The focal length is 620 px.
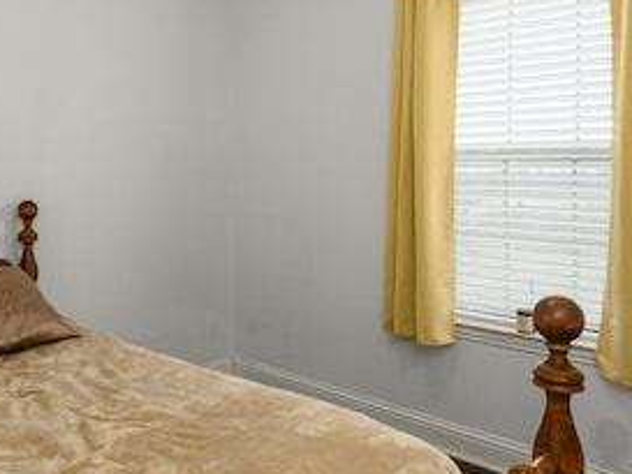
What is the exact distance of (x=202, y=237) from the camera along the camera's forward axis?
3692 mm

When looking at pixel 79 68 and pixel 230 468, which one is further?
pixel 79 68

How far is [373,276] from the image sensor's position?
3320 millimetres

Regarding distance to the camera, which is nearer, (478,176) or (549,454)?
(549,454)

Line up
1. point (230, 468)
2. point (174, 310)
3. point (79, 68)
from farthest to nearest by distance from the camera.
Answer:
point (174, 310), point (79, 68), point (230, 468)

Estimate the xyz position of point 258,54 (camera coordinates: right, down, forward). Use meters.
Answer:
(-0.36, -1.10, 3.67)

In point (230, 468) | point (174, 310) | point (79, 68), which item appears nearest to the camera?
point (230, 468)

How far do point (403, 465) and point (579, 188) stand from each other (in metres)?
1.79

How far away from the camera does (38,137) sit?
9.13 feet

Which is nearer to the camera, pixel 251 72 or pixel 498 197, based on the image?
pixel 498 197

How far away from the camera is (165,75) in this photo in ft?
11.1

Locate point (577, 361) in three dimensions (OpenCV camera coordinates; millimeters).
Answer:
(984, 471, 2791)

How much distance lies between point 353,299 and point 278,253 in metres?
0.53

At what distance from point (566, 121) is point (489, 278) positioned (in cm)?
75

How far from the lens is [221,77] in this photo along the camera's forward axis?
3724mm

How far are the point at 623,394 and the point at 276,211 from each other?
5.94ft

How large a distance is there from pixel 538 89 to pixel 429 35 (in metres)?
0.51

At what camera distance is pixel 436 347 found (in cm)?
316

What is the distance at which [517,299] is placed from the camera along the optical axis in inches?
118

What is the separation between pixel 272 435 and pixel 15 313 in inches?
47.1

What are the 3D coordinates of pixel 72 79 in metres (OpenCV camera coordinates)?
(-1.22, -0.79, 2.90)

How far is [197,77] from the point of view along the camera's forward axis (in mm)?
3571

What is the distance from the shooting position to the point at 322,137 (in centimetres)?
343
